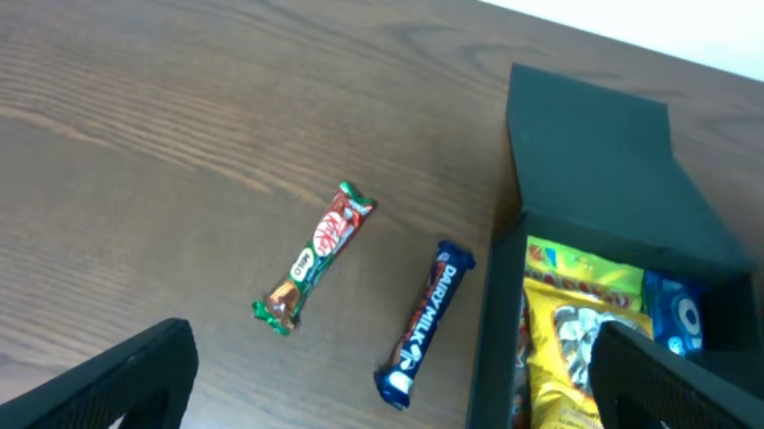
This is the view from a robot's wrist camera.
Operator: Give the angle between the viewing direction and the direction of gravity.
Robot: 24 deg
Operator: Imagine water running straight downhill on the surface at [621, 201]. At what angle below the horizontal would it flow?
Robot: 30 deg
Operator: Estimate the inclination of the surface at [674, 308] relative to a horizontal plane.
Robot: 14 deg
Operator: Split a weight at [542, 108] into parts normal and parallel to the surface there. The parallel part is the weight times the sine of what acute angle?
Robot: 0 deg
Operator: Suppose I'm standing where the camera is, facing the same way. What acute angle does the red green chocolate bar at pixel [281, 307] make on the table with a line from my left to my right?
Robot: 60 deg
